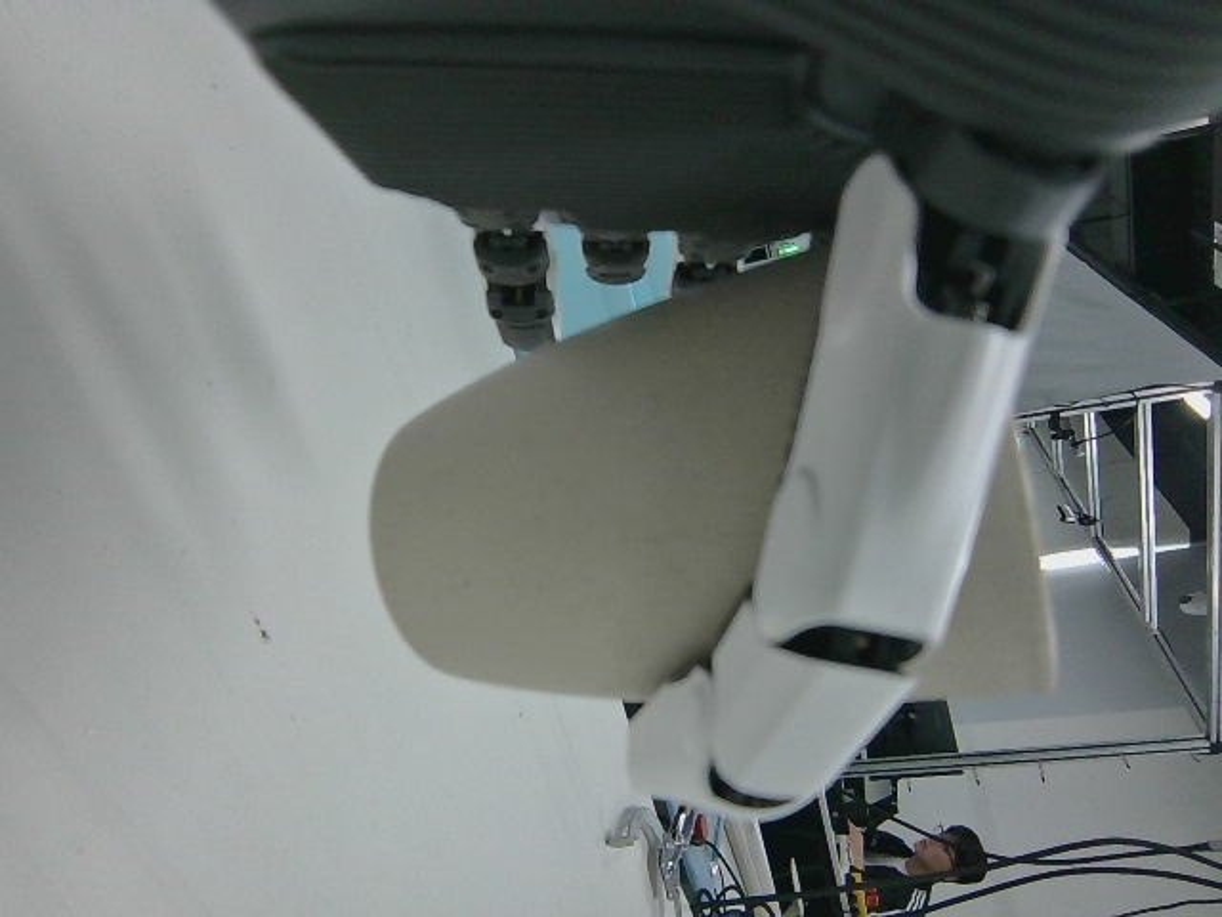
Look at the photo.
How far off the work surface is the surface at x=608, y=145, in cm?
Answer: 19.3 centimeters
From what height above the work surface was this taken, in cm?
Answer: 21.5 centimeters
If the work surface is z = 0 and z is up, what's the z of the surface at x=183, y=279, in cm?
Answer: 0.0 centimeters
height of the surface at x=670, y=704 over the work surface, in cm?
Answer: 18.2 centimeters
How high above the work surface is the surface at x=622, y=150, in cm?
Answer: 19.4 centimeters
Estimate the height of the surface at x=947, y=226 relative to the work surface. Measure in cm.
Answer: 22.6 centimeters
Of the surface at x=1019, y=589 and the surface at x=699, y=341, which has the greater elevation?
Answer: The surface at x=1019, y=589
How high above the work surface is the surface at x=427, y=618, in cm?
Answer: 14.2 centimeters
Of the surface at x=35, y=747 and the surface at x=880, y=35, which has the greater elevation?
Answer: The surface at x=880, y=35
